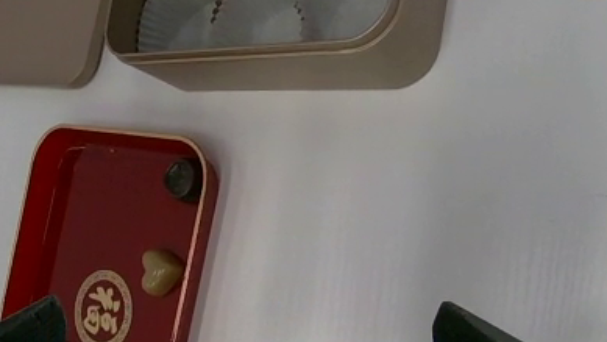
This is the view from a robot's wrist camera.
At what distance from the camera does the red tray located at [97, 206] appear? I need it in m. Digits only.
0.425
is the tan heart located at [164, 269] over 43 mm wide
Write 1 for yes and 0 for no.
0
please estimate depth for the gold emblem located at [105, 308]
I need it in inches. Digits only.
16.0
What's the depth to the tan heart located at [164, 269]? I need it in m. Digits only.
0.369
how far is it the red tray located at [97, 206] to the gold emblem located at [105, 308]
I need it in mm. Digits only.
71
